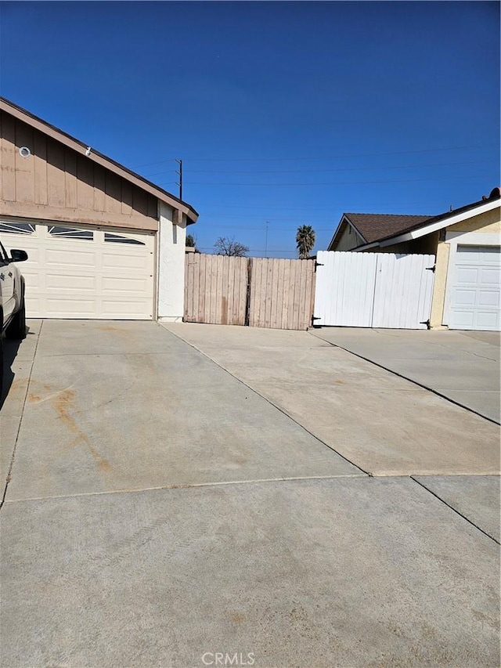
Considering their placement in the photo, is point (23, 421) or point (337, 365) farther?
point (337, 365)

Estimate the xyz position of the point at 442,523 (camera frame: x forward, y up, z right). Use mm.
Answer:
(2869, -1189, 1206)

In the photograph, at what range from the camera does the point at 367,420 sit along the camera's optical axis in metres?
4.82

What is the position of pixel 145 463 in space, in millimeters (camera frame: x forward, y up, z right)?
(3459, -983, -791)

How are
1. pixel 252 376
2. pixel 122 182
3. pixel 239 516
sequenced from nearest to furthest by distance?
pixel 239 516 → pixel 252 376 → pixel 122 182

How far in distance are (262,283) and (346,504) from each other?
9.09m

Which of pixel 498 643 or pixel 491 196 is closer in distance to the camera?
pixel 498 643

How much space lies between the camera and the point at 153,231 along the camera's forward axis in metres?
11.4

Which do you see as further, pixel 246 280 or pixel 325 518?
pixel 246 280

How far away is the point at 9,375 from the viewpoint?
18.2 ft

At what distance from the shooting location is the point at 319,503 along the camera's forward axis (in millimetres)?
3021

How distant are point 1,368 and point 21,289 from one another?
3361 mm

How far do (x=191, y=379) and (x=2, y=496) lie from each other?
3238 mm

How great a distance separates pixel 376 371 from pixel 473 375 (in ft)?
5.11

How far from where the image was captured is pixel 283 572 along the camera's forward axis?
2.32m

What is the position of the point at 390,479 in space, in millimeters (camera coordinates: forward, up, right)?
(3439, -1095, 1051)

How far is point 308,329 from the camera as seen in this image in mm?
12008

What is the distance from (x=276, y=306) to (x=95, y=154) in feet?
18.3

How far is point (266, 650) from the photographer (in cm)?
184

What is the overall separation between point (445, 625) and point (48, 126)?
36.8ft

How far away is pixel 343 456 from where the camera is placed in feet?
12.6

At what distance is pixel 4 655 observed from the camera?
69.0 inches

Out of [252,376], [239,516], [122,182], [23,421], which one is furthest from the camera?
[122,182]
